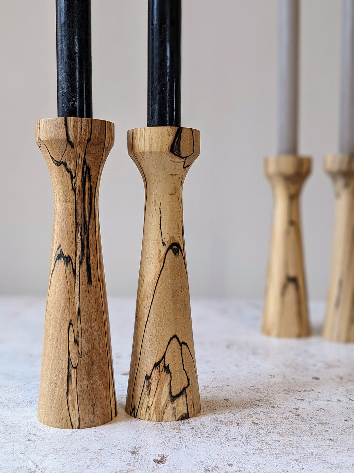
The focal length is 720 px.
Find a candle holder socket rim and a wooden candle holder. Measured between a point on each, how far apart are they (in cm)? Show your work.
Candle holder socket rim: at (63, 120), depth ~ 44.2 cm
Wooden candle holder: at (76, 281), depth ~ 46.0 cm
Offset in the image plane ~ 10.0 cm
Depth offset = 46.0 - 44.2 = 1.8 cm
Straight-line distance = sqrt(offset in the image plane**2 + depth offset**2) = sqrt(10.0**2 + 1.8**2) = 10.2 cm
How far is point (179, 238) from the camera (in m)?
0.47
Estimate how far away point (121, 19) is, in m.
0.53
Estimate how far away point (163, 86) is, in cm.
46.3
